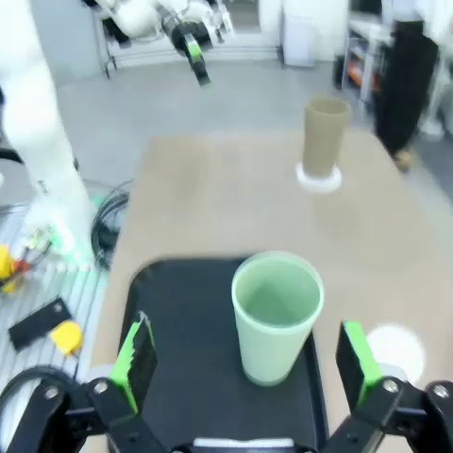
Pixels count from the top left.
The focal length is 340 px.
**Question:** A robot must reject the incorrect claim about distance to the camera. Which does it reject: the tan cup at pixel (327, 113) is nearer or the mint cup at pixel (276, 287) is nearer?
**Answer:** the tan cup is nearer

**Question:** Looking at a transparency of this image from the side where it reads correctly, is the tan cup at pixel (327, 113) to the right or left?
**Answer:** right

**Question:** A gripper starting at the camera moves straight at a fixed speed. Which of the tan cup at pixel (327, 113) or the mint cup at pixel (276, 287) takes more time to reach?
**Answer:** the tan cup

